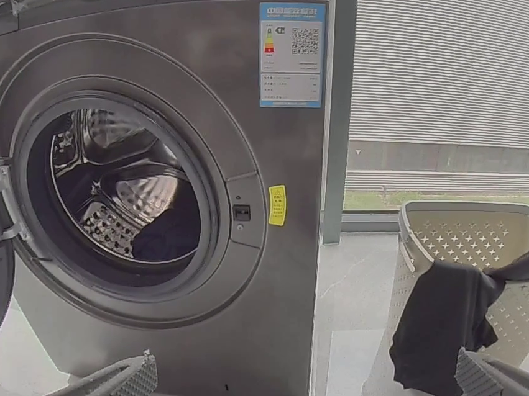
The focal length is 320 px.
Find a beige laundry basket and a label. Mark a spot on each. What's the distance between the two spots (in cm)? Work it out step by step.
Beige laundry basket: at (484, 236), depth: about 74.0 cm
Label: at (289, 30), depth: about 30.8 cm
Offset in the image plane: about 54.5 cm
Depth offset = 74.0 - 30.8 = 43.2 cm
Distance = sqrt(offset in the image plane^2 + depth offset^2) = sqrt(54.5^2 + 43.2^2) = 69.5 cm
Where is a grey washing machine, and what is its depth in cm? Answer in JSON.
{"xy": [132, 60], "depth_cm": 32.3}
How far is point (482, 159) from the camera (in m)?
1.227
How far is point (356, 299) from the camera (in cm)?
91.5
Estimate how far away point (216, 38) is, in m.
0.310
